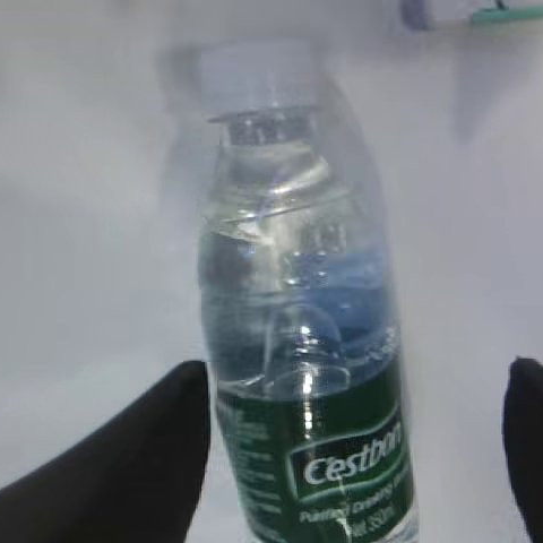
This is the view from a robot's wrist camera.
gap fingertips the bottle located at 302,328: 1.6 inches
